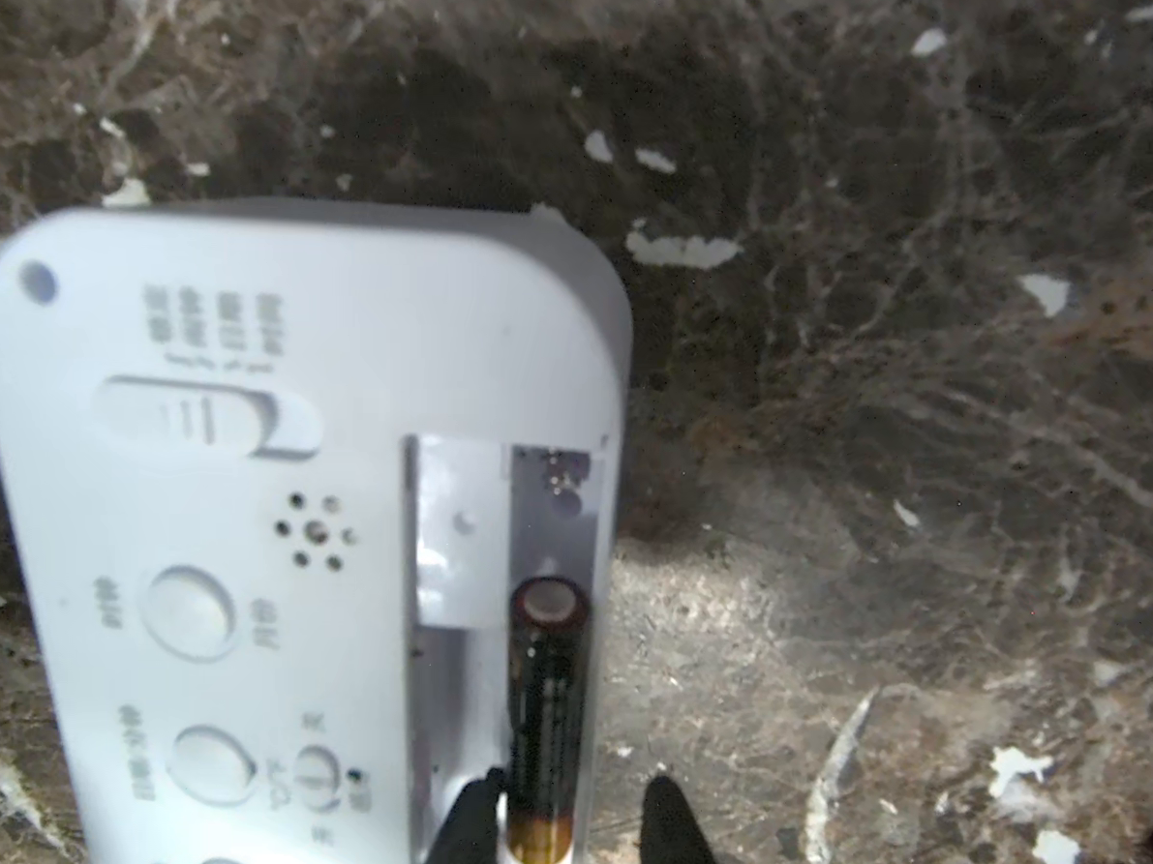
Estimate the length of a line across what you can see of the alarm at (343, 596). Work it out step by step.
True size ≈ 7.4 cm
Endpoints: (30, 596), (606, 596)
Apparent size = 606 − 30 = 576 px
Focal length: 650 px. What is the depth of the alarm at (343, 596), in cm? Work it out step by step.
Depth = focal length × true size / apparent size = 650 × 7.4 / 576 = 8.4 cm
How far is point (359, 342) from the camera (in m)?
0.069
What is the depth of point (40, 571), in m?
0.082
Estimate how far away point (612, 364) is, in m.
0.068
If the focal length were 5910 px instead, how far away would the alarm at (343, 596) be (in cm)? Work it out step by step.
Depth = focal length × true size / apparent size = 5910 × 7.4 / 576 = 75.9 cm
